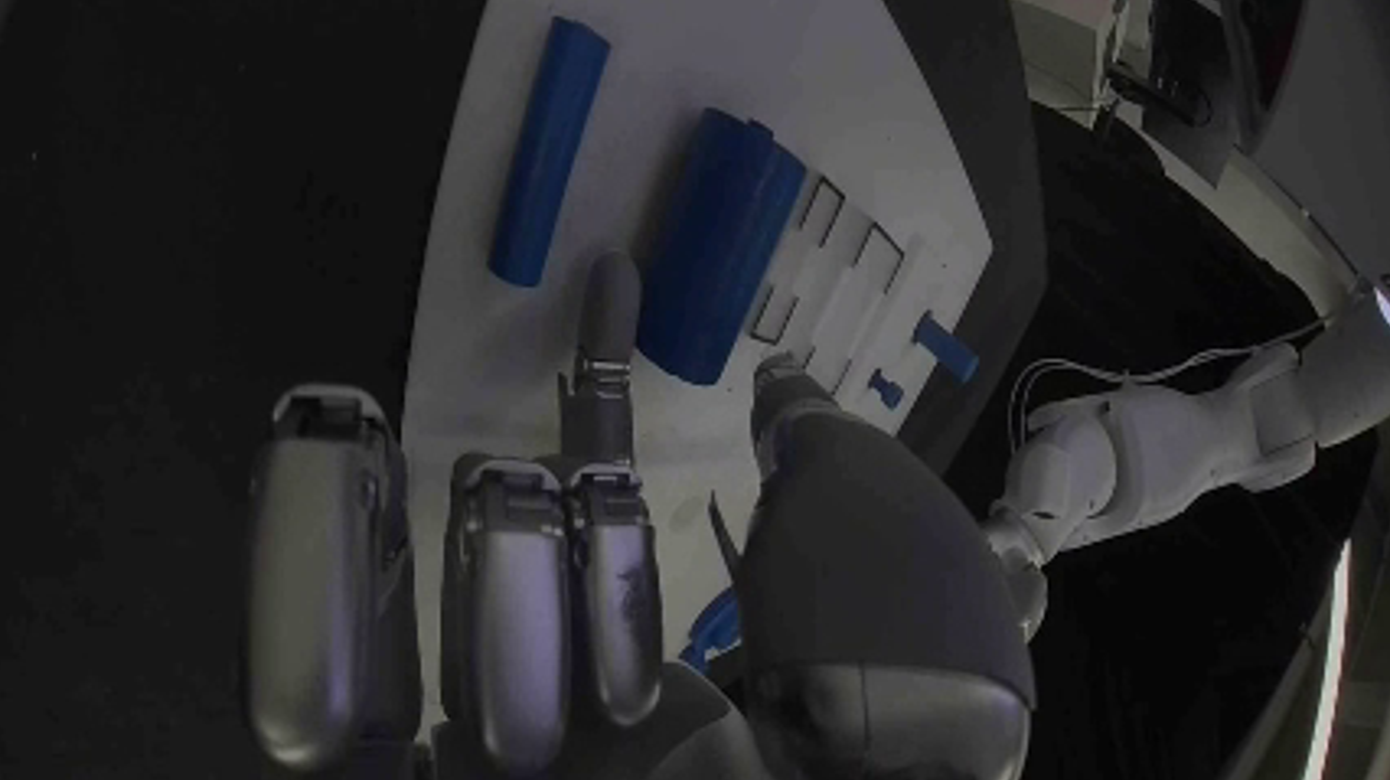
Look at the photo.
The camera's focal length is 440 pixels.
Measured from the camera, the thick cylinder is four inches away.
